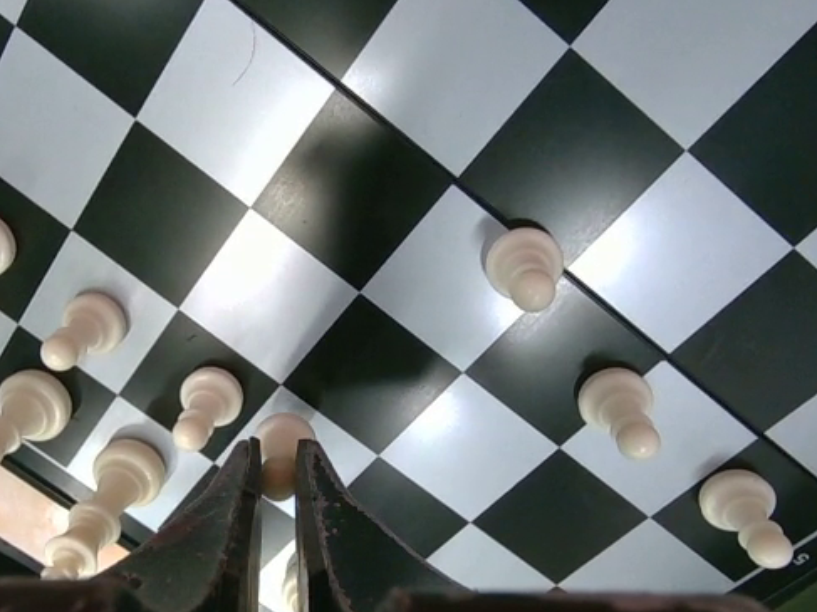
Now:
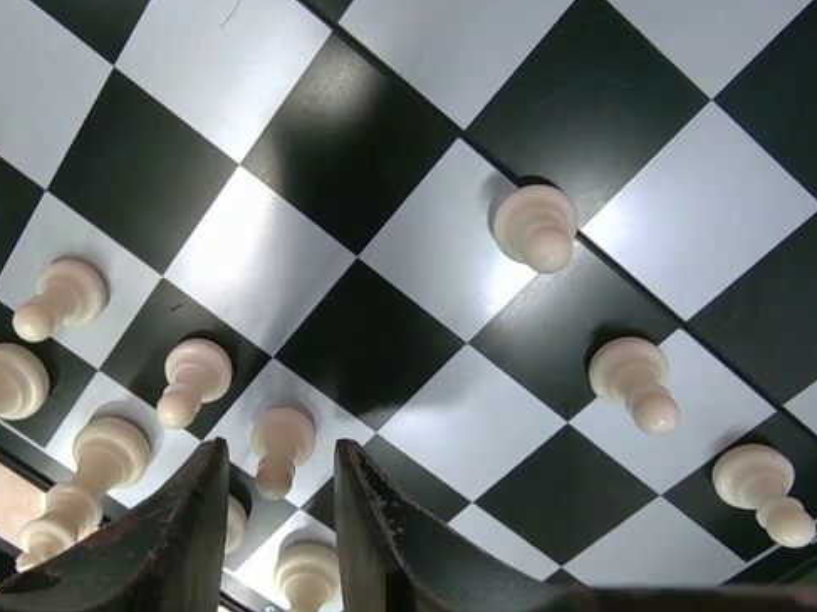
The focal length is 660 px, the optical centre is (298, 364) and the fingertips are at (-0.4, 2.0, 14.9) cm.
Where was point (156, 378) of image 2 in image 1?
[172, 403]
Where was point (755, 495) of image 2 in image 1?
[737, 518]
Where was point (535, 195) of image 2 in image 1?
[523, 237]
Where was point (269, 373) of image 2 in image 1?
[277, 399]
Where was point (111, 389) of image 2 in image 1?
[130, 413]
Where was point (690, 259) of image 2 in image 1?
[670, 296]
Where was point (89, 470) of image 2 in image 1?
[108, 489]
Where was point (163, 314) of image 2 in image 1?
[179, 344]
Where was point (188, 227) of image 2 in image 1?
[203, 264]
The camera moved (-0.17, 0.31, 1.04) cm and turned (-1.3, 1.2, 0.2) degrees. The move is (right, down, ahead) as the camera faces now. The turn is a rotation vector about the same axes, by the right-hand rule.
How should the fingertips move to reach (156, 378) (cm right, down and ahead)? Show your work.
Same point in image 1: (172, 403)
Lens distortion: small
With the camera's turn undone = (172, 403) rotated by (1.3, -1.2, -0.2) degrees = (158, 389)
Disparity in y = 389 - 378 = 11 px
Pixels from centre = 389 - 364 = 25 px
Depth = (focal length · move down - pixels from centre · move ahead) / disparity = (660 · 0.31 - 25 · 1.04) / 11 = (204.6 - 26) / 11 = 178.6 / 11 = 16.2 cm
Right of the camera = (x - centre x) · depth / focal length = (156 - 298) · 16.2 / 660 = -3.5 cm
Down from the camera = (y - centre y) · depth / focal length = (378 - 364) · 16.2 / 660 = 0.3 cm
Offset = (right, down, depth) - fingertips = (-3.5, 0.3, 16.2) - (-0.4, 2.0, 14.9) = (-3.1, -1.7, 1.3) cm
Would closing now pinch that exact spot? no
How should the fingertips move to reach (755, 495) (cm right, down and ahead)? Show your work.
Same point in image 1: (737, 518)
Lens distortion: small
With the camera's turn undone = (737, 518) rotated by (1.3, -1.2, -0.2) degrees = (716, 499)
Disparity in x = 716 - 755 = -39 px
Pixels from centre = 716 - 298 = 418 px
Depth = (focal length · move right - pixels from centre · move ahead) / disparity = (660 · (-0.17) - 418 · 1.04) / (-39) = (-112.2 - 434.72) / (-39) = -546.92 / (-39) = 14.0 cm
Right of the camera ≈ 9.9 cm
Down from the camera ≈ 2.8 cm
Offset = (right, down, depth) - fingertips = (9.9, 2.8, 14.0) - (-0.4, 2.0, 14.9) = (10.3, 0.8, -0.9) cm
Would closing now pinch that exact spot? no
